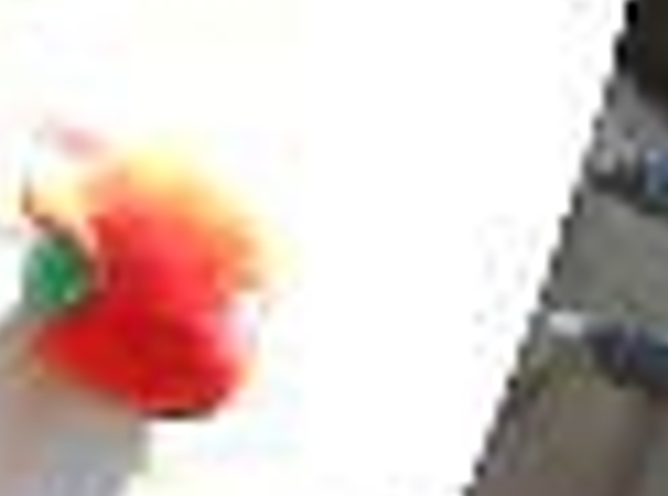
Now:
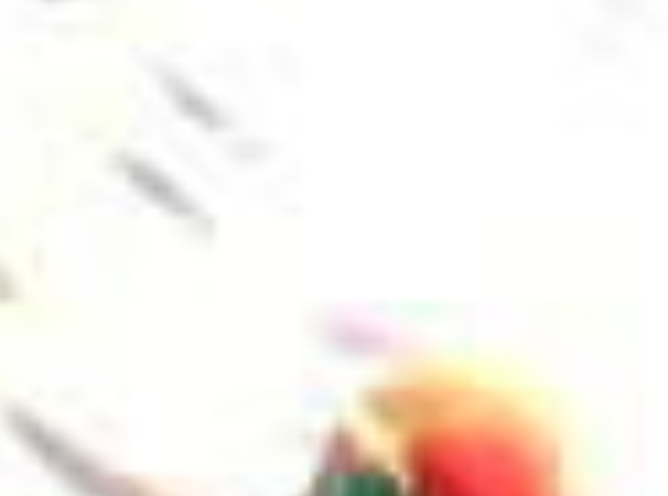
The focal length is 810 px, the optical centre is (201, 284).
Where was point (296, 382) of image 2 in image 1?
[19, 183]
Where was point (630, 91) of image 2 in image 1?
out of view
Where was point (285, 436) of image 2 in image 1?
[4, 230]
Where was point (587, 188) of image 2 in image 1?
[318, 21]
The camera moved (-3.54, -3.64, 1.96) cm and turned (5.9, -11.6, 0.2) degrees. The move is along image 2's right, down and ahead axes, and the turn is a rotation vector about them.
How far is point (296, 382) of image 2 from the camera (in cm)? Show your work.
Match in image 1: (19, 183)
Lens distortion: small
With the camera's turn undone = (19, 183) rotated by (-5.9, 11.6, -0.2) degrees = (187, 269)
Disparity in y = 269 - 382 = -113 px
Pixels from centre = 269 - 284 = -15 px
Depth = (focal length * move down - pixels from centre * move ahead) / disparity = (810 * (-3.64) - (-15) * 1.96) / (-113) = (-2948.4 - (-29.4)) / (-113) = -2919 / (-113) = 25.8 cm
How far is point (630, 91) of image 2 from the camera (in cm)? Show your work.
Match in image 1: out of view, so can't triangulate
Depth by eye ~ 28.6 cm
